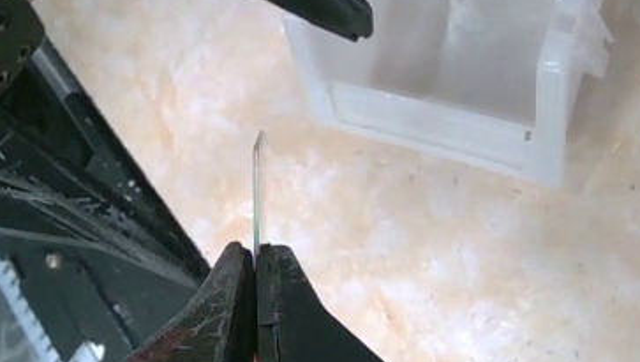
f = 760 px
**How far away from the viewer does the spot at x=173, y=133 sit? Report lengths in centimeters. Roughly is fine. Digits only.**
45

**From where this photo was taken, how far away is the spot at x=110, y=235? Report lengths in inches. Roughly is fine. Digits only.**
7

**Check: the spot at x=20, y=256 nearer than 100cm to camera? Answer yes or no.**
yes

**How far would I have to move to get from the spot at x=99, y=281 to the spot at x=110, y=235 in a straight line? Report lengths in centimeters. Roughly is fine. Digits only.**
31

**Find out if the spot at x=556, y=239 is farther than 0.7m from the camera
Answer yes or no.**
no

